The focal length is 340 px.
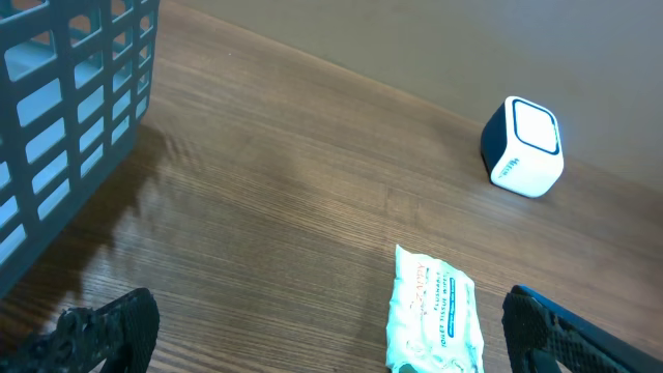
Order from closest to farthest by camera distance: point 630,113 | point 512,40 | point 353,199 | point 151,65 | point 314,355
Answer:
point 314,355 → point 151,65 → point 353,199 → point 512,40 → point 630,113

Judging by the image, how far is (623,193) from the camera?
0.60 metres

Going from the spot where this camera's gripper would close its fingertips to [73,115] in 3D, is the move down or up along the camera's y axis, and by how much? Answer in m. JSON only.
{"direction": "up", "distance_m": 0.071}

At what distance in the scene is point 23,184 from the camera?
0.15m

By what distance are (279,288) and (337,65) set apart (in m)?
0.43

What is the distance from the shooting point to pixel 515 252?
1.244ft

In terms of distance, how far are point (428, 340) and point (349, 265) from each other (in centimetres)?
8.7

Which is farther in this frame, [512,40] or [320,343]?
[512,40]

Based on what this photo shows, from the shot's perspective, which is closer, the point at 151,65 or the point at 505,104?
the point at 151,65

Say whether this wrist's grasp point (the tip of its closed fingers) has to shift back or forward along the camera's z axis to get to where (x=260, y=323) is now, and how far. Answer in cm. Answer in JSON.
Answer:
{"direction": "forward", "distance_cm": 13.5}

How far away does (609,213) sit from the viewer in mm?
524

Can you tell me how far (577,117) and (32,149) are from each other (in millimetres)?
720

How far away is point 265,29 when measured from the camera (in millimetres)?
562

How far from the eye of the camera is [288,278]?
263 millimetres

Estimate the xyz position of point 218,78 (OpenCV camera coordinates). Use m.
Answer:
(-0.147, -0.140, 0.431)

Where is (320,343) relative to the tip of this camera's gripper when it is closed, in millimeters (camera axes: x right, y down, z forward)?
(-7, 76, 140)

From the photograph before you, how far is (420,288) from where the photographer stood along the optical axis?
263 mm

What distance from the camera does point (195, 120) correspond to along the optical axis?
35.7cm

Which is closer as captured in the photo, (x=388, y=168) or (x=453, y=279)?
(x=453, y=279)

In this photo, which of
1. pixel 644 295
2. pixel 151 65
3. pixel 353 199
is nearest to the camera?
pixel 151 65

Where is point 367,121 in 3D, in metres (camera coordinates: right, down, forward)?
(0.049, -0.093, 0.476)

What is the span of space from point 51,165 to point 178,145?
0.15 meters

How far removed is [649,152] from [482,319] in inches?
22.44

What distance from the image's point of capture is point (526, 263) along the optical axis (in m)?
0.37

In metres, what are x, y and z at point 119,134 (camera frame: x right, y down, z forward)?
(-0.155, -0.039, 0.243)

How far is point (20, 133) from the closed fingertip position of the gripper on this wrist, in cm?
14.9

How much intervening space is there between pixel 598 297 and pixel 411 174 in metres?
0.25
